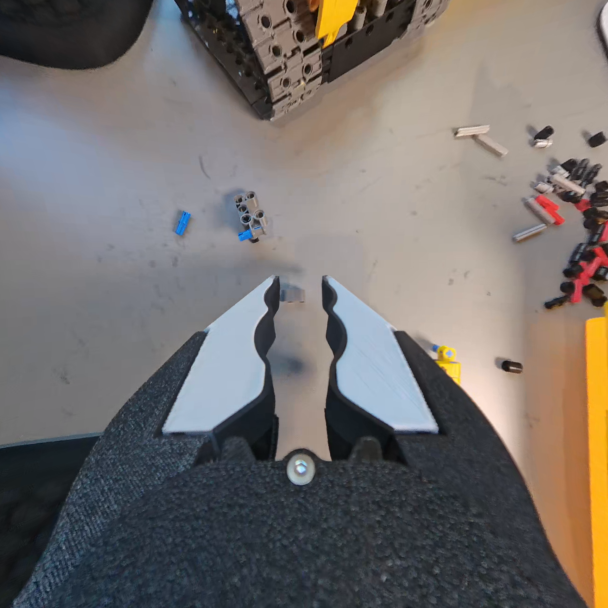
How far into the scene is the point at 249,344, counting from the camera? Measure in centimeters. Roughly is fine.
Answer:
9
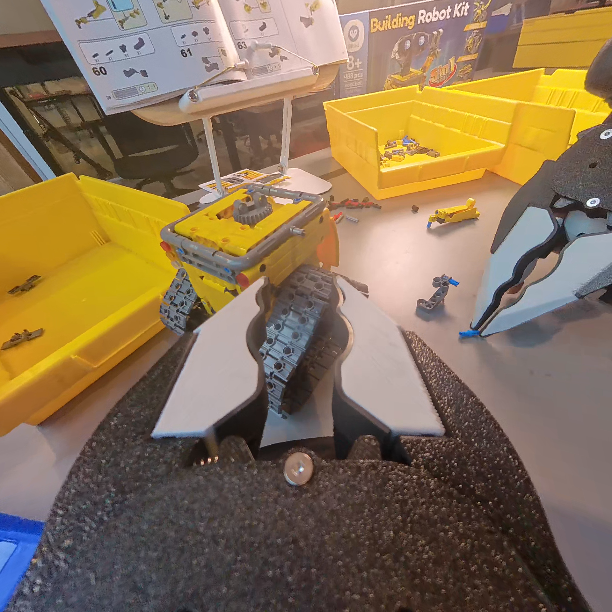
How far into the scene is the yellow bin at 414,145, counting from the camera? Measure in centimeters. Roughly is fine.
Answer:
55
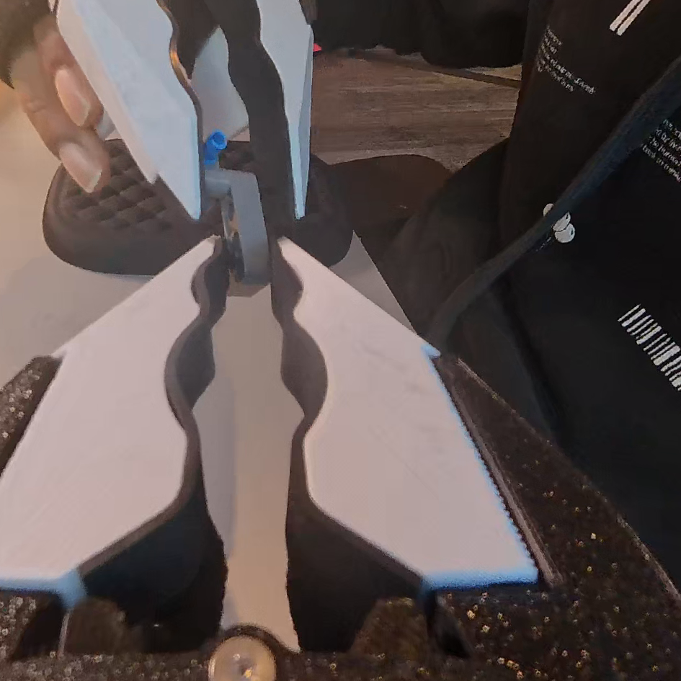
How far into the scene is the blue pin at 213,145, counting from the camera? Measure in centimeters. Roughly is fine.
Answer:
15
